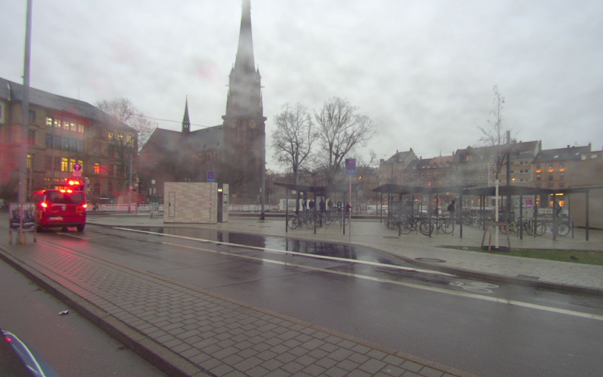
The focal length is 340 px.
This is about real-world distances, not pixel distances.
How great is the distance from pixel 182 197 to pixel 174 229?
12.5 feet

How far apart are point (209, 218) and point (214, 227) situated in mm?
684

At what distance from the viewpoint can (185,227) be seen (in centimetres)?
2351

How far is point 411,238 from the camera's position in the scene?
53.8 feet

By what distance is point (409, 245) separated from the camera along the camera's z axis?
13352 mm

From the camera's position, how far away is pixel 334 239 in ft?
47.5

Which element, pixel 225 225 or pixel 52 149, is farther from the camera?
pixel 52 149

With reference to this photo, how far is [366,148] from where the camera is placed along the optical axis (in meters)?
13.3

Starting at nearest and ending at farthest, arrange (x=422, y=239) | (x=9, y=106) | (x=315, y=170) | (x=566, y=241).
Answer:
(x=422, y=239), (x=566, y=241), (x=315, y=170), (x=9, y=106)

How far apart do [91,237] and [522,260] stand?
1584 centimetres

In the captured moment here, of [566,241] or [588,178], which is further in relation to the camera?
[588,178]

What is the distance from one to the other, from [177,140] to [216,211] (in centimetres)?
5949

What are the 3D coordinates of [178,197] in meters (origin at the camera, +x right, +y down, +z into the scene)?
(-8.45, 0.58, 23.61)

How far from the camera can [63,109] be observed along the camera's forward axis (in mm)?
76835

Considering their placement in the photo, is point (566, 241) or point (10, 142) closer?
point (566, 241)

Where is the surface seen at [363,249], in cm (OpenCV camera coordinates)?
(203, 193, 1116)

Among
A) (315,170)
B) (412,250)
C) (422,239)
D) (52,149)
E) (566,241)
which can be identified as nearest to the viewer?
(412,250)

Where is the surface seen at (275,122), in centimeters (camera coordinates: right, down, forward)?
(-496, -1229, 6546)

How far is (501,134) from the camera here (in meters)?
12.1

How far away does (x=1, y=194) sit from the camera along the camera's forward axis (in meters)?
58.9

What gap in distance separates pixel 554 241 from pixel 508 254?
22.1 ft

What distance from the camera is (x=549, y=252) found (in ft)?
41.2

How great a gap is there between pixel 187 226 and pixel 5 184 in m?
53.5
